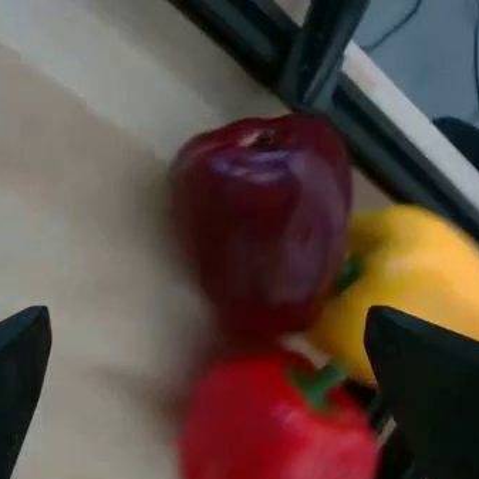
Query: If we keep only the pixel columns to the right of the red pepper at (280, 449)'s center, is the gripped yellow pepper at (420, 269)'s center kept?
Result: yes
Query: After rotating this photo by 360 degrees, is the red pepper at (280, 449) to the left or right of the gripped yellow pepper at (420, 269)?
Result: left
